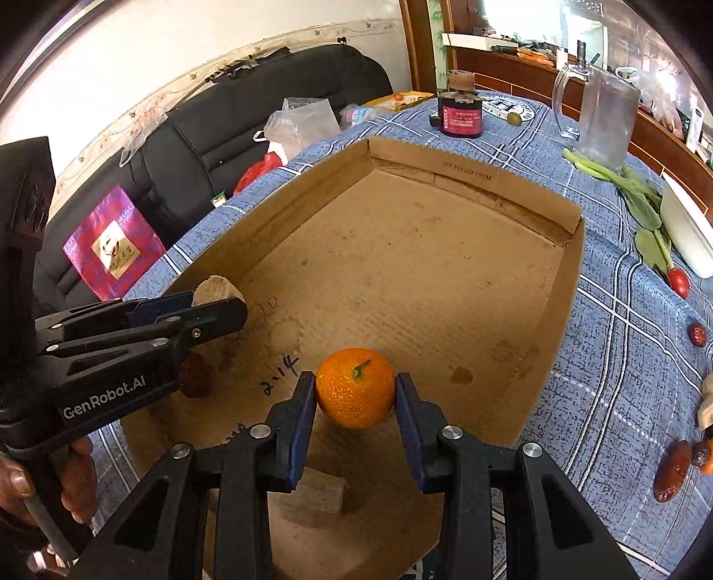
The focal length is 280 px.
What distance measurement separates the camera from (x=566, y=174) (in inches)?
8.29

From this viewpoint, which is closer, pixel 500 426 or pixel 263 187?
pixel 500 426

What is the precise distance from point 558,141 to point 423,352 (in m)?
0.389

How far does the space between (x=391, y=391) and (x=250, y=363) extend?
0.092 meters

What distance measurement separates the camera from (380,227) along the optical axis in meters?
0.202

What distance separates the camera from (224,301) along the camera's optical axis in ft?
0.435

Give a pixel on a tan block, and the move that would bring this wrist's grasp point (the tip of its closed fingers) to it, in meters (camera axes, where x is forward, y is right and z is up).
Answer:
(314, 495), offset (-0.037, -0.017, -0.040)

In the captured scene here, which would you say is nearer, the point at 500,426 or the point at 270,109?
the point at 500,426

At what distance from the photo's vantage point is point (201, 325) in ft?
0.377

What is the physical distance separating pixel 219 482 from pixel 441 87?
1.586 meters

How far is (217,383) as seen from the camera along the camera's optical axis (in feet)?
0.503

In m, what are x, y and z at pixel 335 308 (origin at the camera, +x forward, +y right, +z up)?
(0.168, -0.010, -0.001)

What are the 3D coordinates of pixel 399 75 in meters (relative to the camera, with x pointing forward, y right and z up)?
(0.986, 0.239, 1.158)

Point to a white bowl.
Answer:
(688,232)

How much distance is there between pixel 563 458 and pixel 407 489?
8.7 centimetres

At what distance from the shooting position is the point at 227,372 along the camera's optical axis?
0.514 feet

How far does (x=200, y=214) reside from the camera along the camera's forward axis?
0.822 metres

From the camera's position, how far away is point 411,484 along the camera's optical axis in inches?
4.24

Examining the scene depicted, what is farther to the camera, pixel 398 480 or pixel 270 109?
pixel 270 109
